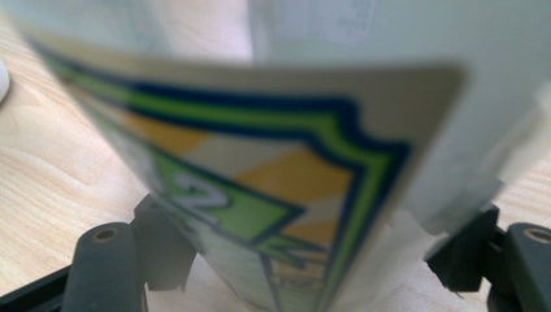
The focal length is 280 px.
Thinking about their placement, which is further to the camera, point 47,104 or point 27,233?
point 47,104

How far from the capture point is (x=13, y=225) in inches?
5.14

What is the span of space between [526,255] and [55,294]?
0.098 metres

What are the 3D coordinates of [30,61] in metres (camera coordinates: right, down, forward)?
(-0.184, -0.071, 0.212)

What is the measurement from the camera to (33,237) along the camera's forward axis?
0.127 meters

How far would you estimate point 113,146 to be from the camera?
15.2 centimetres

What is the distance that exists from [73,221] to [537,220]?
0.687 ft

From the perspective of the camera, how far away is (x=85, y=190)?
0.462 feet

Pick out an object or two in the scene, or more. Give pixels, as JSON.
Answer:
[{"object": "bottle", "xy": [272, 195]}]

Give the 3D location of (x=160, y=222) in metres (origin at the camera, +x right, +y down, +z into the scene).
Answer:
(-0.030, 0.017, 0.073)

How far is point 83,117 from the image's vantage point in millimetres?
173

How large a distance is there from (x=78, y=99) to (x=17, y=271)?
106mm

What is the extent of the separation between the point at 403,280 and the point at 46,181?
0.171 m

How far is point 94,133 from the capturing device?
0.539ft

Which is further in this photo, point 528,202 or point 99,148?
point 99,148

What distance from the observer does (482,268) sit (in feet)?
0.233

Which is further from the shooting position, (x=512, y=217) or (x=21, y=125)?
(x=21, y=125)

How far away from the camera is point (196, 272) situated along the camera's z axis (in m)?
0.102
